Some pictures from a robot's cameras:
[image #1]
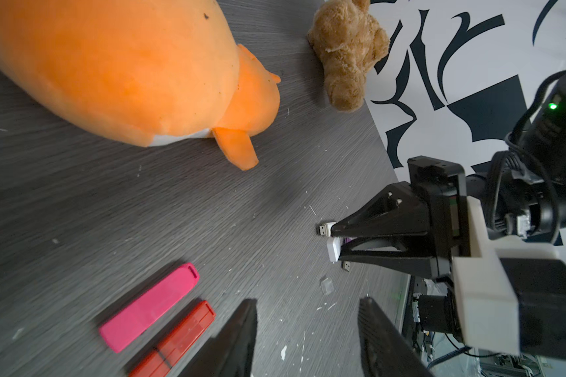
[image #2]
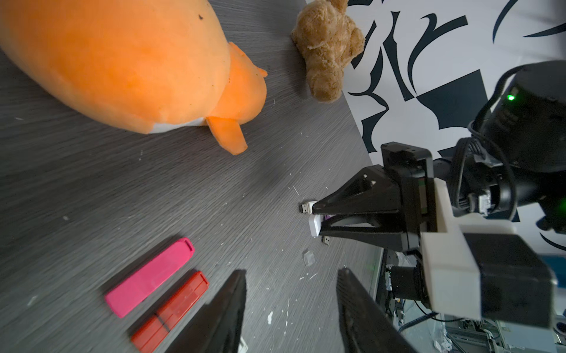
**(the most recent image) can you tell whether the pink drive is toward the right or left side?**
left

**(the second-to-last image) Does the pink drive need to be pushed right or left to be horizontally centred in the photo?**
right

